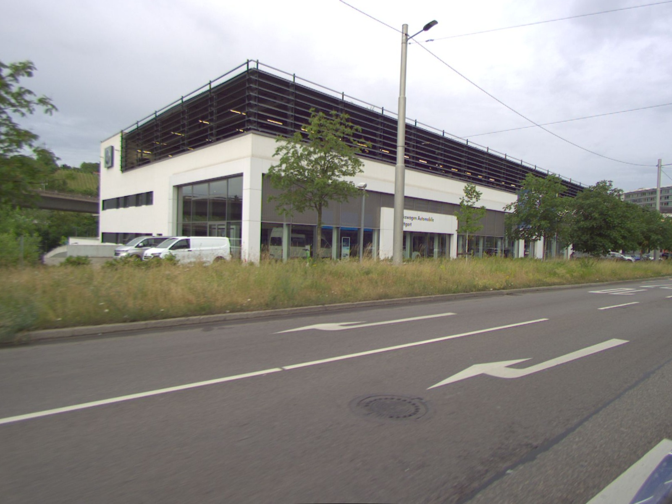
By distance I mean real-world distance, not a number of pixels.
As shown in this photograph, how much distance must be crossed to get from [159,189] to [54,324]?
3371 centimetres

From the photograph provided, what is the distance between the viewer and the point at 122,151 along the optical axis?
46.5m

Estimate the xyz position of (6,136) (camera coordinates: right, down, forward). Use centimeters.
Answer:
(-777, -262, 1004)

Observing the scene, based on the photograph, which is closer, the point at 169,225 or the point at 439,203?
the point at 169,225

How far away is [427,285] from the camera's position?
13.3 m

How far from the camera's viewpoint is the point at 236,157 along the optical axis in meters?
28.0

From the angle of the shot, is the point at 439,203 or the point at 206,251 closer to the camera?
the point at 206,251

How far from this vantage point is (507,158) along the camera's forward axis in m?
51.4

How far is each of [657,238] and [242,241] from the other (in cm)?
3930

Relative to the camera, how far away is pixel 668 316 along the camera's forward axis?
32.4 feet

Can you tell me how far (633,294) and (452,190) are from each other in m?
28.5

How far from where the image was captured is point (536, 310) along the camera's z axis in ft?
34.7

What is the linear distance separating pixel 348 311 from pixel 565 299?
301 inches

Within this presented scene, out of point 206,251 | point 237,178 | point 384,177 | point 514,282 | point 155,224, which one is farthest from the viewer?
point 155,224

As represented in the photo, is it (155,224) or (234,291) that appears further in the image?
(155,224)

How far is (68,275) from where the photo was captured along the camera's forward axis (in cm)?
964

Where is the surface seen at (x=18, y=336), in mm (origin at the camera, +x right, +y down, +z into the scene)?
(-4923, 1256, 6620)

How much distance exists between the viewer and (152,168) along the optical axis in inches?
1549

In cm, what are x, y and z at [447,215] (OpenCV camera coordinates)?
(1114, -355, 4133)

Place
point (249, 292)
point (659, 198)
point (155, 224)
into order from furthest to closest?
point (659, 198) > point (155, 224) > point (249, 292)

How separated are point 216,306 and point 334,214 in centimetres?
2326

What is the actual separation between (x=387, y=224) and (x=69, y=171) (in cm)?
2760

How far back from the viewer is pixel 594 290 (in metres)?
16.4
